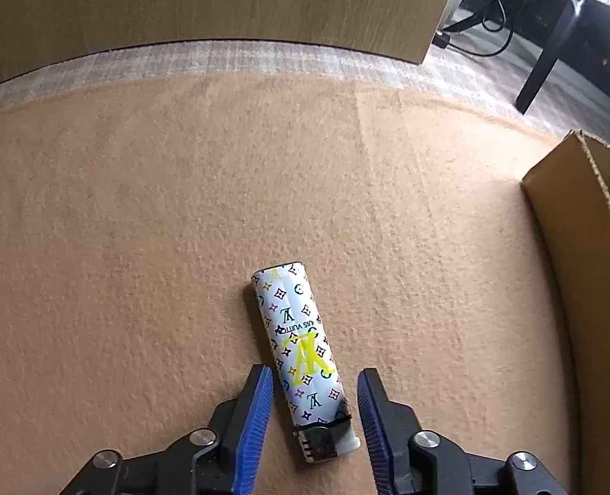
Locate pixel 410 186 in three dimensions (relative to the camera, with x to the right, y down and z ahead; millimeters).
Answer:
(61, -37, 187)

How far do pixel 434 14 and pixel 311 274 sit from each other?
0.241 meters

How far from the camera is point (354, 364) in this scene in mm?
141

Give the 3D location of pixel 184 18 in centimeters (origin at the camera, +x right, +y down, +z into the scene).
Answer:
(-9.2, -18.0, 20.2)

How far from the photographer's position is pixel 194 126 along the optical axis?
180 millimetres

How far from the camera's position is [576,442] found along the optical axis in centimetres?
13.8

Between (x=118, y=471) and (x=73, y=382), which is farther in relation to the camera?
(x=73, y=382)

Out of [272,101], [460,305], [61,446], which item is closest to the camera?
[61,446]

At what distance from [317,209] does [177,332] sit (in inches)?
3.52

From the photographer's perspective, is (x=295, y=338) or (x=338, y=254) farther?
(x=338, y=254)

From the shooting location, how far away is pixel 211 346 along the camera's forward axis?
0.134m

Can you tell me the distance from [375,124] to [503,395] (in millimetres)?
180

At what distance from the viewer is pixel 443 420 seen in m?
0.136

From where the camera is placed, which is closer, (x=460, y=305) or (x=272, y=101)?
(x=460, y=305)

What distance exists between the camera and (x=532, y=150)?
0.238 metres

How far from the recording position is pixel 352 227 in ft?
0.553

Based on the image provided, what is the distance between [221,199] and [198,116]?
2.48 inches

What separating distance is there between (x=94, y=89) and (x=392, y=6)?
23.1 centimetres

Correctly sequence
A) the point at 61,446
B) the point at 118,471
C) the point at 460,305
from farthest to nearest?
the point at 460,305, the point at 61,446, the point at 118,471

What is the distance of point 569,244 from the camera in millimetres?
169

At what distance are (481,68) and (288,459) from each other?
389 millimetres

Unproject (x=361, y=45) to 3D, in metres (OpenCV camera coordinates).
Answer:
(0.046, -0.173, 0.243)

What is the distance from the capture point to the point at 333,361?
131 millimetres
